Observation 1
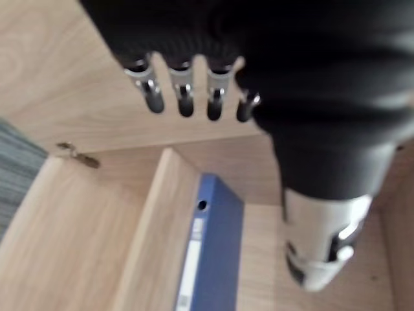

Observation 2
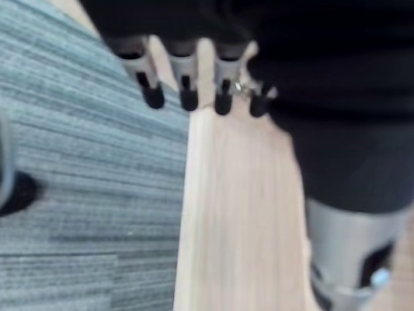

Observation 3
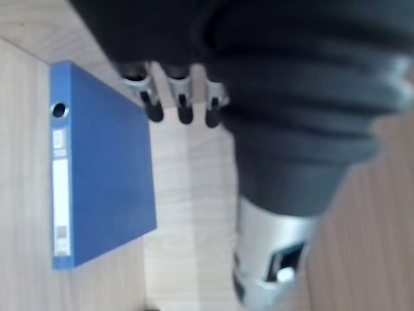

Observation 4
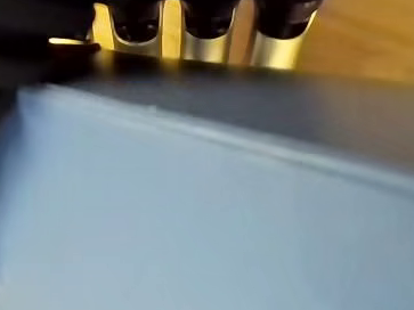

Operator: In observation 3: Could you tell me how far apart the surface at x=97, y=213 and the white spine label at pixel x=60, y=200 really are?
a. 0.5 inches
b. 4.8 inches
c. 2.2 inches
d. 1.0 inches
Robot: c.
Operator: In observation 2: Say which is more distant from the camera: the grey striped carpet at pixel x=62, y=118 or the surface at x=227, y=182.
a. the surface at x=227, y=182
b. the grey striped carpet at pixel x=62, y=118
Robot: a.
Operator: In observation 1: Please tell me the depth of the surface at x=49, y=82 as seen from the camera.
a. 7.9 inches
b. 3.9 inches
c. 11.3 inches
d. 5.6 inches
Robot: c.
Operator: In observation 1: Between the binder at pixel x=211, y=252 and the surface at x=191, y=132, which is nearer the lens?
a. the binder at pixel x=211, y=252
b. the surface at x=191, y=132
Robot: b.
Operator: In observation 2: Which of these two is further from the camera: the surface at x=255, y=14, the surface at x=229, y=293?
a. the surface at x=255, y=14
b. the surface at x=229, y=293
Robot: b.
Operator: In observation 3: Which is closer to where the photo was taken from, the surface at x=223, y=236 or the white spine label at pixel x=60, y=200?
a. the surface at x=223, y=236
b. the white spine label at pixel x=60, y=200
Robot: b.
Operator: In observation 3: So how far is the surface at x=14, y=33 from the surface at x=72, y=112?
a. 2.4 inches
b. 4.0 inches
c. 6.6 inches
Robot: b.
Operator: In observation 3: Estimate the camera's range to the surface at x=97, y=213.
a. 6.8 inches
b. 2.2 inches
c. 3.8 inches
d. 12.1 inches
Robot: d.
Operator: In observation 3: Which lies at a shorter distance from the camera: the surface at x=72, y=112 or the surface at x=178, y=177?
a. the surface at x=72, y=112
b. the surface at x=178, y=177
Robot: a.
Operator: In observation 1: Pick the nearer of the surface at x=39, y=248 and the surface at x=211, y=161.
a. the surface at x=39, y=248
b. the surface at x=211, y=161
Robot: b.
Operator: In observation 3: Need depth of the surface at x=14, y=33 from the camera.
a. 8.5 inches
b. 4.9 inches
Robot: a.
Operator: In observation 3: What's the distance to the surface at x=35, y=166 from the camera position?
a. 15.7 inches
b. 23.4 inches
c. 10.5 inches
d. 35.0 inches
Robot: c.
